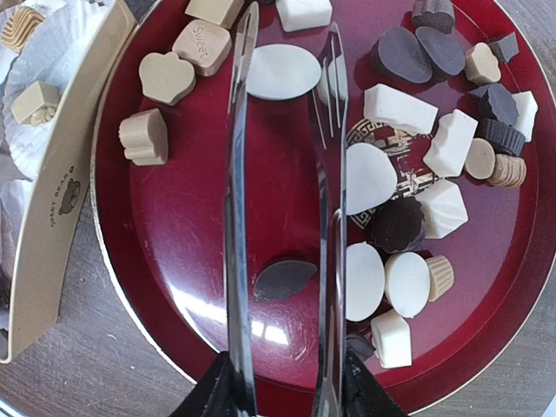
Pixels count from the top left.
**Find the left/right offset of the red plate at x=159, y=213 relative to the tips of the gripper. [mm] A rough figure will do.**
Left 63 millimetres

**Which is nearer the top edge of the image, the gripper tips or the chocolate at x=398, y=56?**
The chocolate at x=398, y=56

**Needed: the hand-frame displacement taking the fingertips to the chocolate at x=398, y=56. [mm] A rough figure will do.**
Right 57 millimetres, up 105 millimetres and forward 87 millimetres

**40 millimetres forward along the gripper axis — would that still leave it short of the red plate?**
Yes

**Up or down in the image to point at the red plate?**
Up

